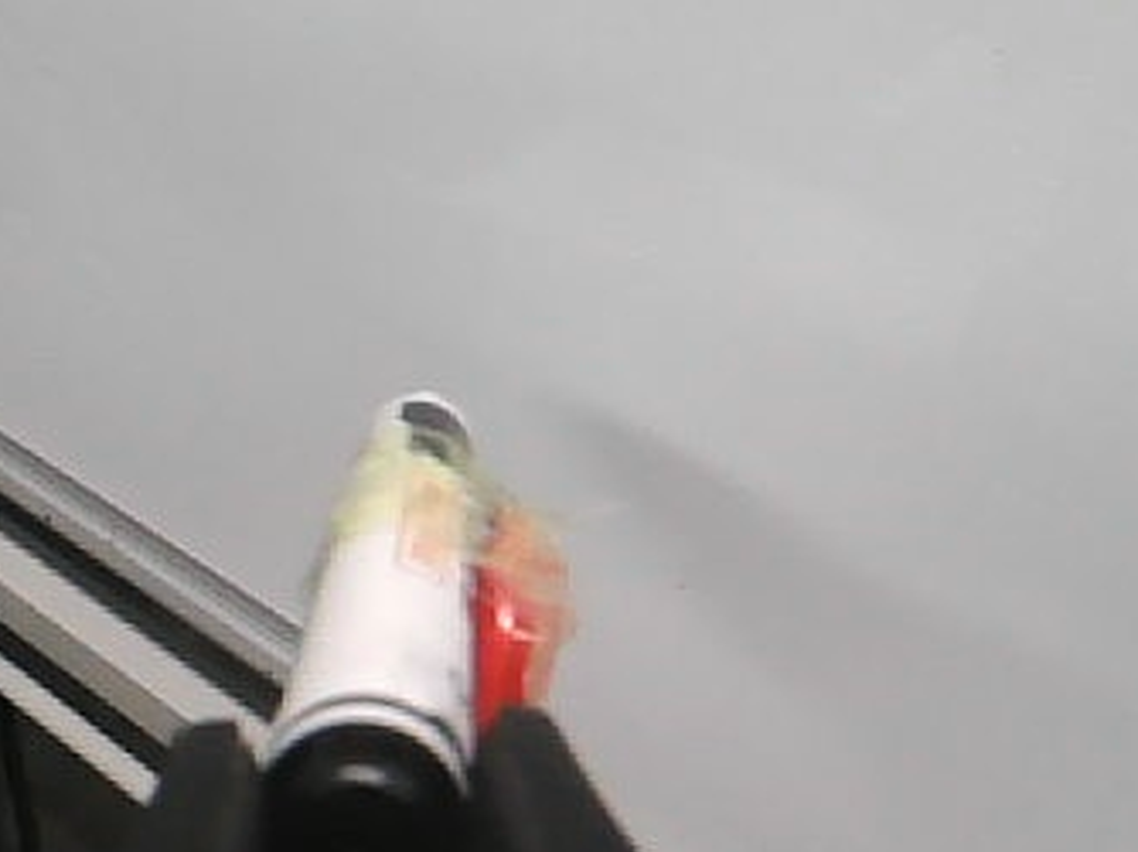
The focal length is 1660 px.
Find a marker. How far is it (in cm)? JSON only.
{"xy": [369, 748], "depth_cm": 10.6}
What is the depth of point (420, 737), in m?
0.108
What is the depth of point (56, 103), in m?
0.373
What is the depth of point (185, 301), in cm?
37.3
